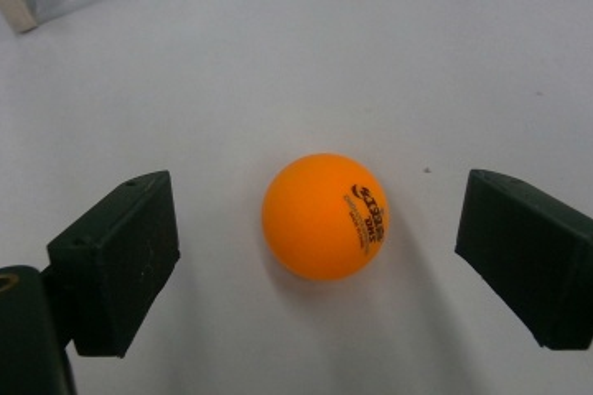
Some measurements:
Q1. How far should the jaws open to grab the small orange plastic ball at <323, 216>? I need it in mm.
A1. 37

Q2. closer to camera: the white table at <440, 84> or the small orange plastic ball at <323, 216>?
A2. small orange plastic ball

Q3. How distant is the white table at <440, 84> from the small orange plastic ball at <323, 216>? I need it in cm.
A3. 9.2

